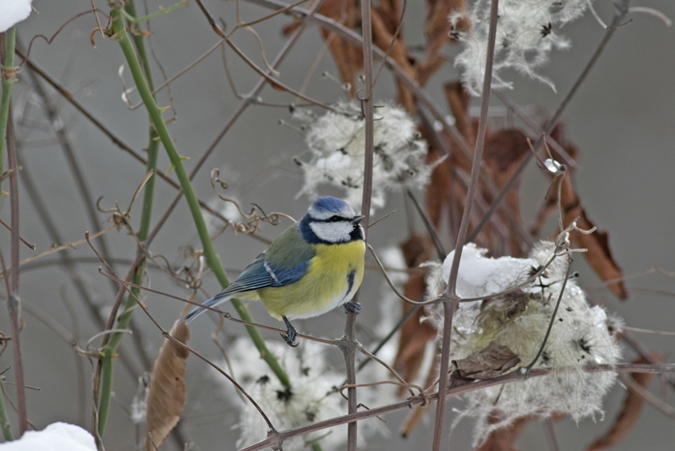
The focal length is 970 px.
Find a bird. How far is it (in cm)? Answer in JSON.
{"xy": [304, 268], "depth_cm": 58.9}
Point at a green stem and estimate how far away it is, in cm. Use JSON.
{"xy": [190, 192], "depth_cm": 50.0}
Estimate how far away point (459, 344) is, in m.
0.510
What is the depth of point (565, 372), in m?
0.491
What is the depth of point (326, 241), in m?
0.591
